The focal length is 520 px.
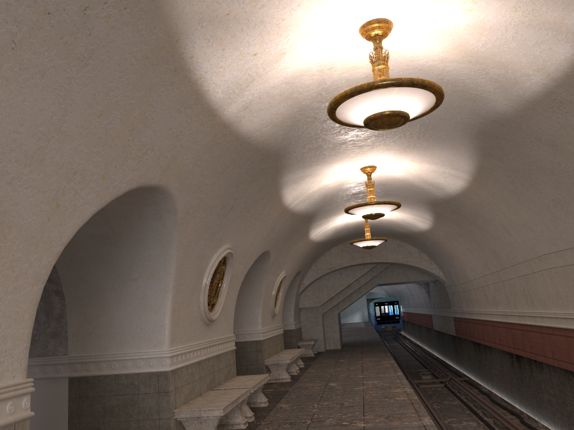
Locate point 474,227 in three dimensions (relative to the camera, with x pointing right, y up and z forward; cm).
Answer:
(401, -28, 1110)

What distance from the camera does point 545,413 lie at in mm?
10116

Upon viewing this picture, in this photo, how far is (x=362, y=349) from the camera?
1932 centimetres

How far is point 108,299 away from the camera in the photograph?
21.1 feet

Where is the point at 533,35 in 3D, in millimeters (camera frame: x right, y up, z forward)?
(2111, 1536, 4437)

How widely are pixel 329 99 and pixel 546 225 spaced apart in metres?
4.15

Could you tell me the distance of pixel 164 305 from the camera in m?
6.34

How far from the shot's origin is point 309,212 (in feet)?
37.2

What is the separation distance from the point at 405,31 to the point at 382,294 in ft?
169

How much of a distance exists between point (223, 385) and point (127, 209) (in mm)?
3761

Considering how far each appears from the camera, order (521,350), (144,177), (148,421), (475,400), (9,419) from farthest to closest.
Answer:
(475,400), (521,350), (148,421), (144,177), (9,419)

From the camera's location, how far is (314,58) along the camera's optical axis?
500cm

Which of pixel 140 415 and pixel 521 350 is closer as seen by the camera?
pixel 140 415

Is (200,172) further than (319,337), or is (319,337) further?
(319,337)

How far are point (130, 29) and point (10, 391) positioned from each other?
2488 mm

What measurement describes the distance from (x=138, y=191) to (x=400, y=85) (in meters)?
2.74

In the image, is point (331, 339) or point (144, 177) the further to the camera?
point (331, 339)

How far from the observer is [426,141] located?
773cm

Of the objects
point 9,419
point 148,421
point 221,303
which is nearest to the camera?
point 9,419

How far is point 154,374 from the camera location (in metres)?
6.24

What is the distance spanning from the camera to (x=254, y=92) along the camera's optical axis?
510cm

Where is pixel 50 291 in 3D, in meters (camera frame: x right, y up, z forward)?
(-2.95, -0.96, 6.49)

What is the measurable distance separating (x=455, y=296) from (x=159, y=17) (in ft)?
52.8
